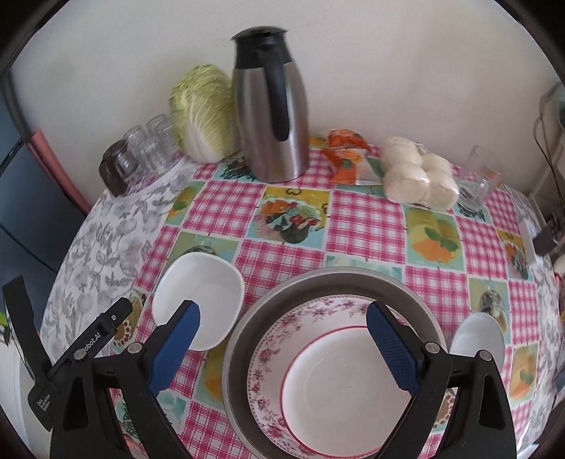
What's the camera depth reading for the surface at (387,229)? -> 0.312 m
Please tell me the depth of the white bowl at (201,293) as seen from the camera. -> 0.286 m
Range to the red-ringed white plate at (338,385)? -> 0.190 m
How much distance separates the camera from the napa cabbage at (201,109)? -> 0.305 m
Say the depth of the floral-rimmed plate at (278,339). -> 0.208 m
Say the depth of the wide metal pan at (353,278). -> 0.227 m
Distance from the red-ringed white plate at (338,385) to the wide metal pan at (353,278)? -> 0.120 m
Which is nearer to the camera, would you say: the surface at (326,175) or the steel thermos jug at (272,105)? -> the steel thermos jug at (272,105)
